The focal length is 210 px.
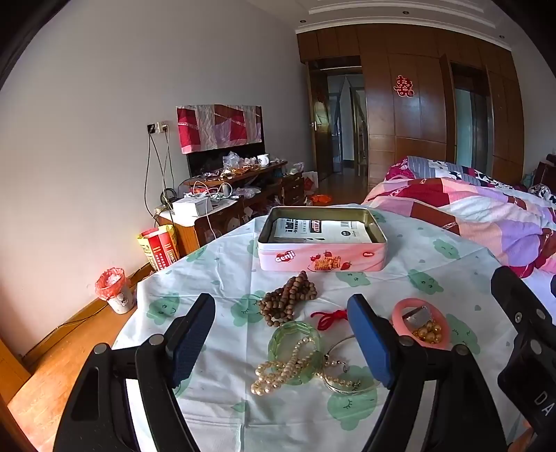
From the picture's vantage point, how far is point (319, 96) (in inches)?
116.43

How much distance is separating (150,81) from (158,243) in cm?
118.7

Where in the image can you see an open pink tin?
(321,239)

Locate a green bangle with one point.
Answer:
(295,342)

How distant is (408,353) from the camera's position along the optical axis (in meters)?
0.061

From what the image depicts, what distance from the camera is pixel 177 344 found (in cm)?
6.7

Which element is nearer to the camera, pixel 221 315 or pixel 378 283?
pixel 221 315

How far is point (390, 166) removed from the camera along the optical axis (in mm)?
2682

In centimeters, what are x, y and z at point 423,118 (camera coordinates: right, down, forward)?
(195.8, -165.7, 206.7)

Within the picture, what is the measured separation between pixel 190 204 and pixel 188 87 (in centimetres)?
106.5

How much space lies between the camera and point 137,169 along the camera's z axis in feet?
3.797

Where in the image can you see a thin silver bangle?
[342, 389]

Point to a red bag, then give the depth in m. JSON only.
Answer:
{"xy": [160, 247], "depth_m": 1.208}

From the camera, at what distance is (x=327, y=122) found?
11.092 feet

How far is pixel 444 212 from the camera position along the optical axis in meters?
0.547

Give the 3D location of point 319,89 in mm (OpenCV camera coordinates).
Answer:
(666, -2535, 2912)

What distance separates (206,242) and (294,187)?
1.145m

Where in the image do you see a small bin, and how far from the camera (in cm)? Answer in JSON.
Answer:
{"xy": [115, 290], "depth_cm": 92.6}

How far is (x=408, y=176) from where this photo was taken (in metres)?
1.160

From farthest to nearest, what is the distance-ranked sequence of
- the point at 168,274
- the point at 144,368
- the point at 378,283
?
the point at 168,274, the point at 378,283, the point at 144,368

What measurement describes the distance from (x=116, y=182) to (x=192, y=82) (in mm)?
1005

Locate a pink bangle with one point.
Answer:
(422,327)

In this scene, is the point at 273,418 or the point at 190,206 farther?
the point at 190,206
